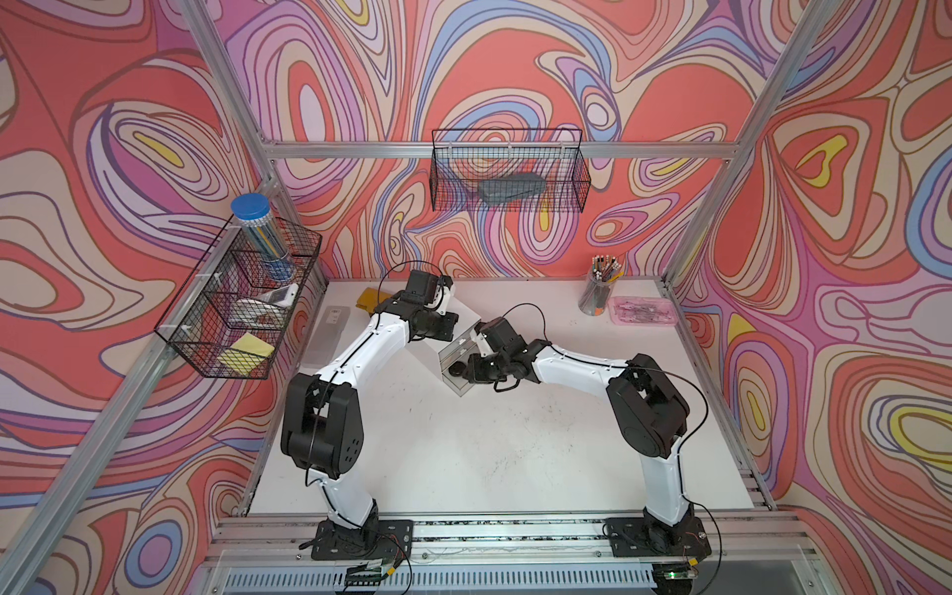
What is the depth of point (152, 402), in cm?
63.1
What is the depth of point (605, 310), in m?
1.140
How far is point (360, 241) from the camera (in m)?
1.149
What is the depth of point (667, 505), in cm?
61.3
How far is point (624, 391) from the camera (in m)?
0.523
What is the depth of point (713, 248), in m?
1.045
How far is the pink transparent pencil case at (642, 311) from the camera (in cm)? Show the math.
True span ~ 21.7 cm
Edge pixels: (608, 311), (677, 311)
Span in pixels = 677 - 608 = 69 px
Focal length ~ 360 px
Distance = focal length * true span / span in pixels = 360 * 21.7 / 69 = 113.2 cm
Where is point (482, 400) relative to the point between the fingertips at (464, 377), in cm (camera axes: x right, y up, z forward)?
4.7, -6.9, 3.4
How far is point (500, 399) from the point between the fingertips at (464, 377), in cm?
11.8
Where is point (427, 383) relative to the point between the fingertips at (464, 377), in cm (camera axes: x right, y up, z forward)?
-10.3, -2.6, 5.9
